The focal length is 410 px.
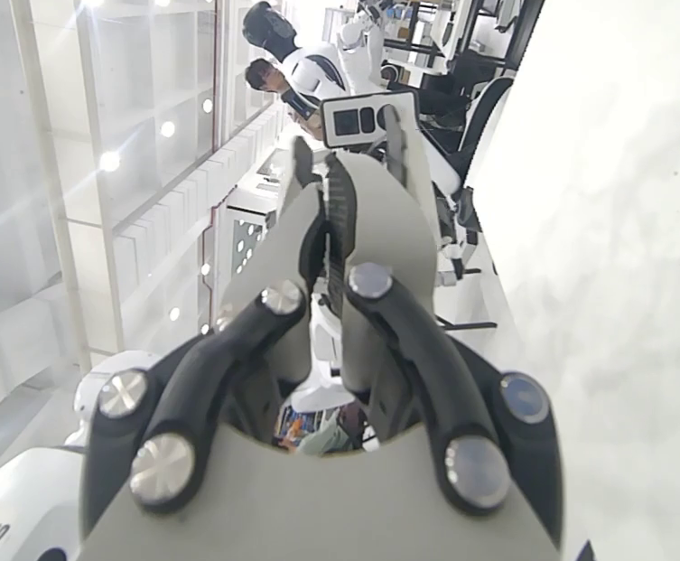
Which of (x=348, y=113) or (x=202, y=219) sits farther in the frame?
(x=202, y=219)

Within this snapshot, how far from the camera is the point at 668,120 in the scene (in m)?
0.213

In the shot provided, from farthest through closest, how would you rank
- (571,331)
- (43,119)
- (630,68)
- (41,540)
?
(43,119)
(41,540)
(571,331)
(630,68)

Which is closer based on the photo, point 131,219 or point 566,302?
point 566,302

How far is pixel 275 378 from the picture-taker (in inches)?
3.66

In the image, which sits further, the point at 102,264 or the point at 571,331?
the point at 102,264

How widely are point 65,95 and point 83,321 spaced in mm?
2133

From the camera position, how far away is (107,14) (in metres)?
3.059

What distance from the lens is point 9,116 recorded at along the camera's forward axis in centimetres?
297.4

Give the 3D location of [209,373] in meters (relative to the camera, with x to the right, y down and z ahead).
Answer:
(-0.023, 0.015, 0.079)

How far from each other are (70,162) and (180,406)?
12.857 feet

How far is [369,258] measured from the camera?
0.094 m

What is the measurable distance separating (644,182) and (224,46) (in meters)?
5.168

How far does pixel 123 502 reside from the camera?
6.7 cm

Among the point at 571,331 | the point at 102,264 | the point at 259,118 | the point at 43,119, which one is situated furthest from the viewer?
the point at 259,118

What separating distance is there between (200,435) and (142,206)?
4.694 m

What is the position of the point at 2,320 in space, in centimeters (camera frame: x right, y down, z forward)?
(-281.5, 26.2, 366.7)

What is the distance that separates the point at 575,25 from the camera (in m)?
0.316

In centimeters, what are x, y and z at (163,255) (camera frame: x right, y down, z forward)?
(-191.2, -33.1, 449.0)

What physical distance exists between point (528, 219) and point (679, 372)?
0.734 ft

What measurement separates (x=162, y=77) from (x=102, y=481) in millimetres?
4687

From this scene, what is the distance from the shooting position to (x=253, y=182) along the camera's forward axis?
520.0 cm

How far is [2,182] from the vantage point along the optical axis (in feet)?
10.446
